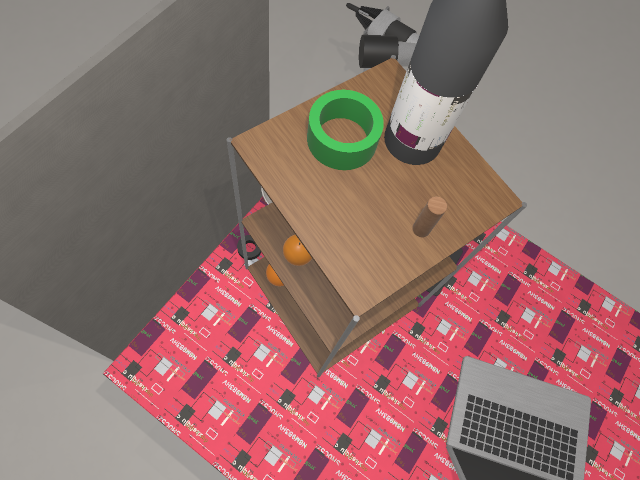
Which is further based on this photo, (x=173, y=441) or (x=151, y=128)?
(x=173, y=441)

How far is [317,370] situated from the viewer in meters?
1.162

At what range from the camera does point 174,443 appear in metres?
1.913

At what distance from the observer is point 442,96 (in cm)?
59.5

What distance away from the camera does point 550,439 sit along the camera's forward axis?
3.752ft

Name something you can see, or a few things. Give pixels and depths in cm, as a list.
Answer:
- cylinder [429, 216]: 63.7 cm

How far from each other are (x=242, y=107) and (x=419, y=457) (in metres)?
1.075

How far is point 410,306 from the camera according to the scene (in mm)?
1241

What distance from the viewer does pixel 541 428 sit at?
1151 mm

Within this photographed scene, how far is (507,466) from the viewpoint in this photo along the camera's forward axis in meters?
1.105

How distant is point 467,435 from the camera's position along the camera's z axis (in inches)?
44.52

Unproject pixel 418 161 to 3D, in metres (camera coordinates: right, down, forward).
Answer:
(0.144, -0.115, 0.730)

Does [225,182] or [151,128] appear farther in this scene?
[225,182]

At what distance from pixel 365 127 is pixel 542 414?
2.761 ft

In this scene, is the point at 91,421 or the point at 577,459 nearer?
the point at 577,459

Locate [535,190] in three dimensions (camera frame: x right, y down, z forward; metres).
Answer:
(1.075, -0.247, 2.495)

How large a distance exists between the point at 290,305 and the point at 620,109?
2462 millimetres

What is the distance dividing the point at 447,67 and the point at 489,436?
0.895m
